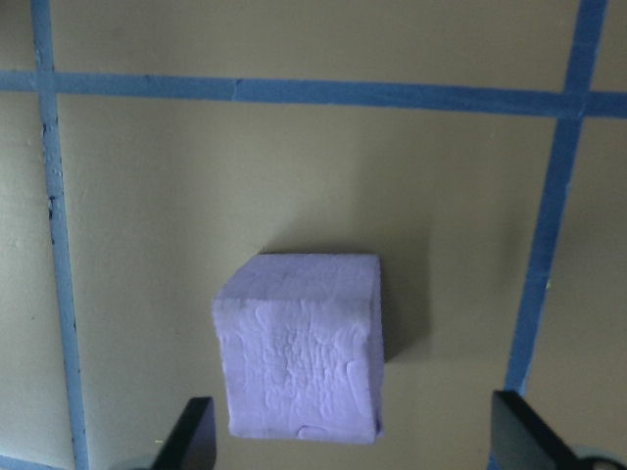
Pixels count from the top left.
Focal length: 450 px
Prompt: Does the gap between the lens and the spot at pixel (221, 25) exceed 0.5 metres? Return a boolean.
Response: false

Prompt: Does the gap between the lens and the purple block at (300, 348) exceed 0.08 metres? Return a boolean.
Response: true

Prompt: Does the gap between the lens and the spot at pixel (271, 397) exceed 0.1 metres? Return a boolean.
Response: true

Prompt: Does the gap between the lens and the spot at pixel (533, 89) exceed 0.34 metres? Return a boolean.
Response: false

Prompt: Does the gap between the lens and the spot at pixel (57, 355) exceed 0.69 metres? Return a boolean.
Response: false

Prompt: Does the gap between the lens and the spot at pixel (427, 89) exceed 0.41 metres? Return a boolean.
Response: false

